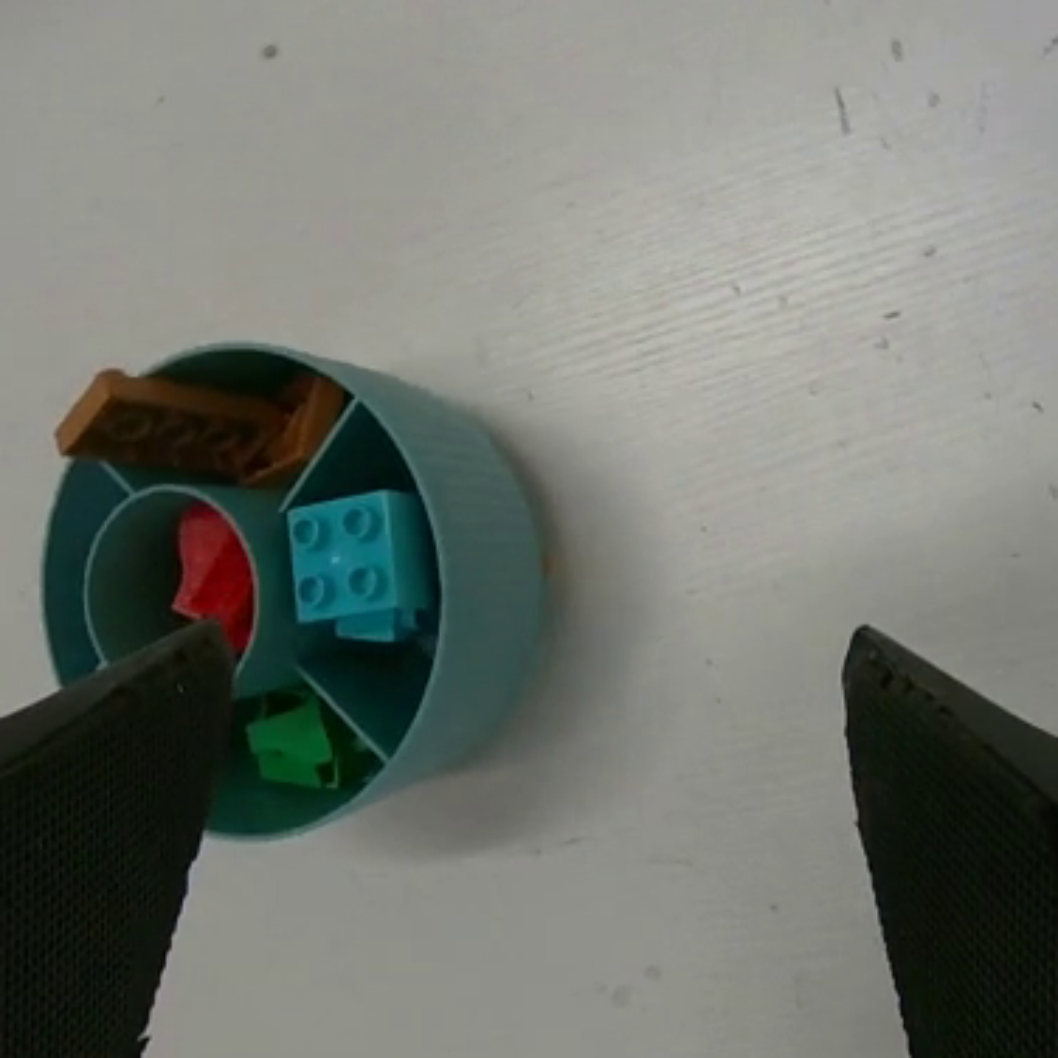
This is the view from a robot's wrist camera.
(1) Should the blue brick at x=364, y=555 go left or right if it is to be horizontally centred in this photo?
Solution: Right.
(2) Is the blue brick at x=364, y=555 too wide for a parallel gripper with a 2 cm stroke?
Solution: Yes.
